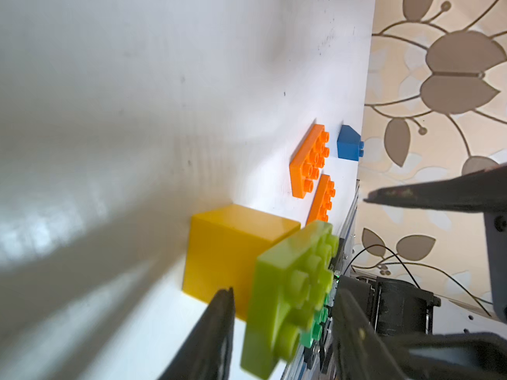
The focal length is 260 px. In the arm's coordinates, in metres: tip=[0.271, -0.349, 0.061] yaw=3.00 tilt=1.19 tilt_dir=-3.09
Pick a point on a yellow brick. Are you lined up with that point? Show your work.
Yellow brick: at (227, 251)
Where the gripper would land if lowered vertically: (249, 291)
Gap right in the picture ≈ 0.001 m
Gap up in the picture ≈ 0.013 m
Picture right, in the arm's axes = (cos(yaw), sin(yaw)) = (cos(3.00), sin(3.00)) = (-0.990, 0.141)
Picture up, in the arm's axes = (-sin(yaw), cos(yaw)) = (-0.141, -0.990)
Move = gap right × picture right + gap up × picture up = 0.001 × (-0.990, 0.141) + 0.013 × (-0.141, -0.990) = (-0.003, -0.013) m
Target = tip + move = (0.271, -0.349) + (-0.003, -0.013) = (0.268, -0.362) m
Length of the move = √((-0.003)² + (-0.013)²) = 0.013 m
Lined up (within 0.02 m)? 0.013 < 0.02, so yes
